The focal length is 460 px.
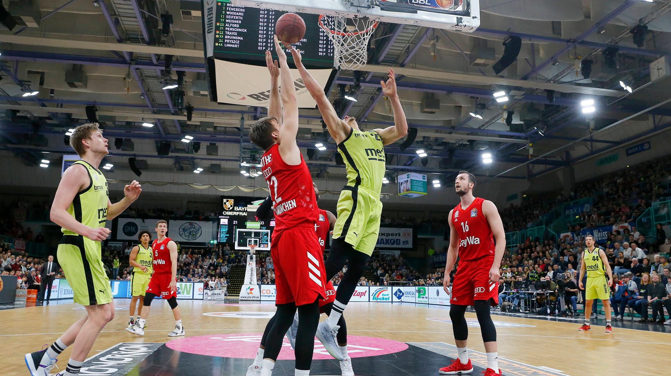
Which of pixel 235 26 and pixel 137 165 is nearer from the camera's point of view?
pixel 235 26

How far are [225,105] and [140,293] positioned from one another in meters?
13.2

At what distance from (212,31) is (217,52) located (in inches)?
14.6

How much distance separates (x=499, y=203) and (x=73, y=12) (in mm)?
31785

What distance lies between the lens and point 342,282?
427cm

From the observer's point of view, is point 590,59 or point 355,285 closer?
point 355,285

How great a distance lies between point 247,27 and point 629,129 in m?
22.7

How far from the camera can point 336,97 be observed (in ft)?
64.2

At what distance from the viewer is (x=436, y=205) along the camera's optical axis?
39688mm

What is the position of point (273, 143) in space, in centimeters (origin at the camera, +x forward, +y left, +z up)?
(357, 48, 34)

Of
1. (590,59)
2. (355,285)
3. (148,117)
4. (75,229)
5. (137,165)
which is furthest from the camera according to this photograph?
(137,165)

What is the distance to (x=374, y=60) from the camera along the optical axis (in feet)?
50.1

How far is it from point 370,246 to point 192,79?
16.5 metres

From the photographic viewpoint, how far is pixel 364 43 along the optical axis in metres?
6.59

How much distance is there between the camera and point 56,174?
106 ft

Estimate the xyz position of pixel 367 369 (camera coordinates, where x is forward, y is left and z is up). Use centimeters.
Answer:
(467, -32, -184)

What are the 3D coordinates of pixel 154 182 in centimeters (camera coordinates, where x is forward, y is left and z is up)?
(3353, 1312, 38)

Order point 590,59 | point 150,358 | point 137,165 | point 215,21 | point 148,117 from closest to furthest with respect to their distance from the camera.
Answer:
point 150,358 → point 215,21 → point 590,59 → point 148,117 → point 137,165

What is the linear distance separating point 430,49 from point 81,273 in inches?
576

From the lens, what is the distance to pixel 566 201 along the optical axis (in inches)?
1117

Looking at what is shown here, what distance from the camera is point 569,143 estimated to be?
24344 mm

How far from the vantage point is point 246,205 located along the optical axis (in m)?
35.1

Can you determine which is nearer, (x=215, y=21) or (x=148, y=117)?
(x=215, y=21)
